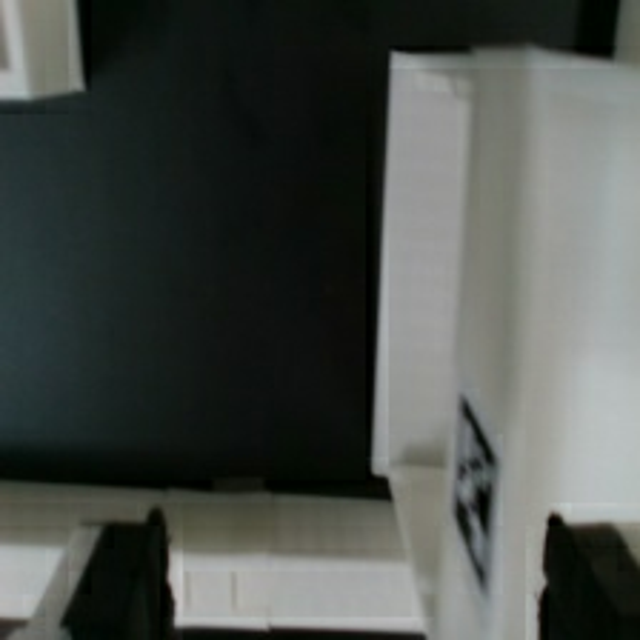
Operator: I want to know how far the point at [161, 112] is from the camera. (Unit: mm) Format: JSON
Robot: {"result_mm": 196}
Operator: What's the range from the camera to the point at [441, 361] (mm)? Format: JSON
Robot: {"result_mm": 224}
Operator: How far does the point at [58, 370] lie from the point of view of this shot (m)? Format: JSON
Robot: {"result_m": 0.212}
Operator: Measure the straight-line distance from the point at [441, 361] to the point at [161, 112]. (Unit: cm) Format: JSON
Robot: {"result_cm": 14.6}
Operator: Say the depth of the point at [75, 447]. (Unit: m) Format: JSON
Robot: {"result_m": 0.219}
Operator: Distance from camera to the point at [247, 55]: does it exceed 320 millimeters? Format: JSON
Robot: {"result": false}
